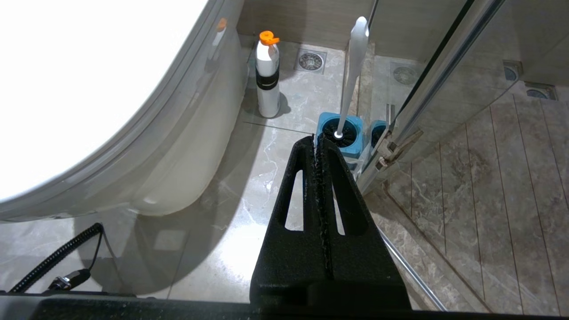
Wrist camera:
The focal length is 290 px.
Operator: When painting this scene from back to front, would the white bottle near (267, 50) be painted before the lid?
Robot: yes
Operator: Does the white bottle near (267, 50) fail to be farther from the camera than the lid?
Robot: no
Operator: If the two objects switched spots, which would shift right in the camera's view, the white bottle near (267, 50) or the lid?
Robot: the lid
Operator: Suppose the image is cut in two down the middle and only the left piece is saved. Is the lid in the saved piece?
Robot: yes
